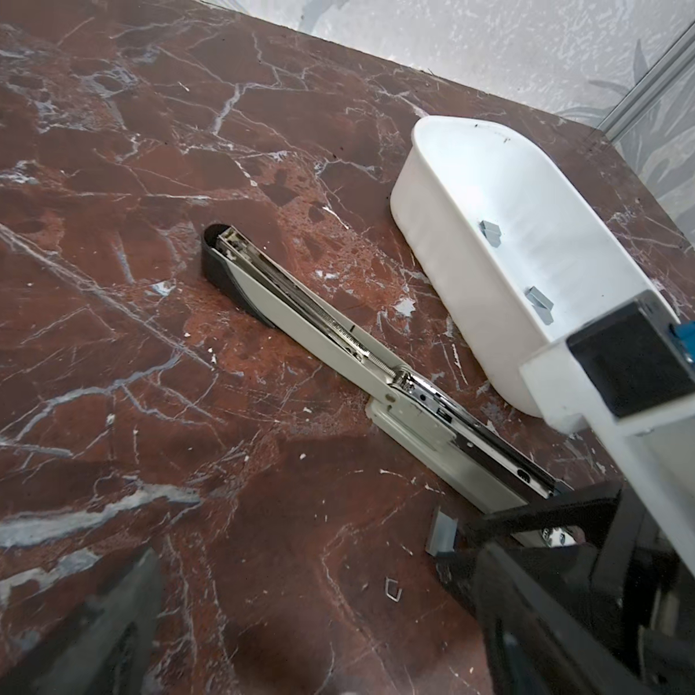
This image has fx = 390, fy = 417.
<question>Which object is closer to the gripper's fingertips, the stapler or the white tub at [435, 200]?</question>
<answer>The stapler</answer>
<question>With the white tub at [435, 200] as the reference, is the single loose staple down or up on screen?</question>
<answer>Down</answer>
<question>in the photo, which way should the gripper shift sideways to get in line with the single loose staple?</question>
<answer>Right</answer>
